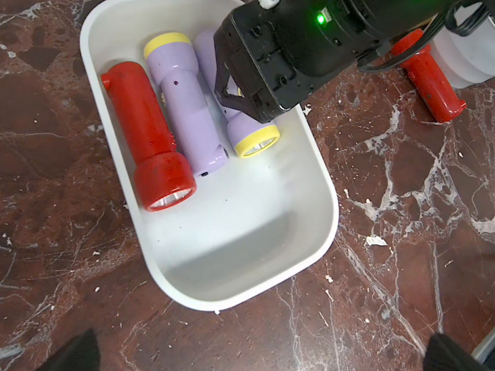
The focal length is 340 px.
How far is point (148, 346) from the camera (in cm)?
26.4
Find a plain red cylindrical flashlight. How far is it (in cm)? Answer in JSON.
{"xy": [163, 173], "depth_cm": 26.6}
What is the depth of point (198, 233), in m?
0.30
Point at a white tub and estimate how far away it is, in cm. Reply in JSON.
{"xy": [253, 227], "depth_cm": 32.4}
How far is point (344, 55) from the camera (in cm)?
19.4
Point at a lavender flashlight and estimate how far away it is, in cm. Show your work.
Location: (169, 54)
Edges: (161, 35), (214, 171)
Apparent span = √((214 - 161)² + (171 - 35)²) = 146 px
Actual span ≈ 12.2 cm
Depth = focal length × actual span / apparent span = 340 × 12.2 / 146 = 28.4 cm
